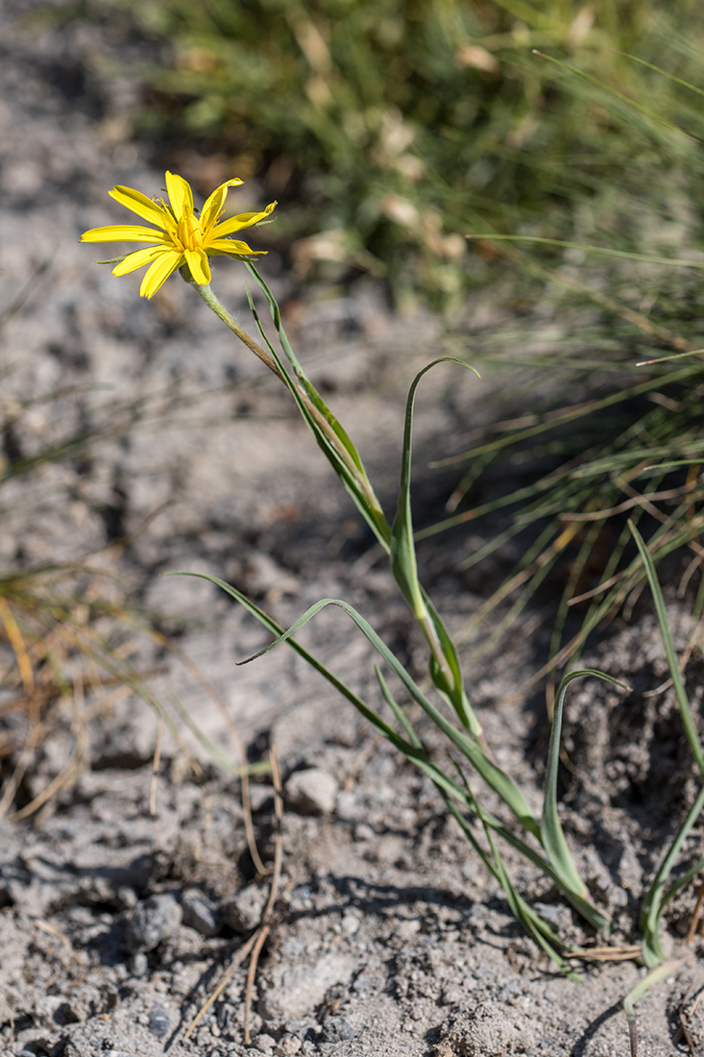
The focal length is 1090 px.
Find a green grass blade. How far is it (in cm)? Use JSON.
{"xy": [550, 789], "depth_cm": 21.5}
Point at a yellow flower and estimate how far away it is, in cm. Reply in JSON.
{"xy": [178, 233], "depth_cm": 20.2}
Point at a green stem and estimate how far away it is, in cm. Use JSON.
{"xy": [231, 324], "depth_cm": 19.4}
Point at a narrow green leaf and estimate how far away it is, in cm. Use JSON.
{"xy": [670, 649], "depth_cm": 21.3}
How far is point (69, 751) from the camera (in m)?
0.313
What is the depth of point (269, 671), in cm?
32.9
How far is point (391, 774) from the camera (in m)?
0.282
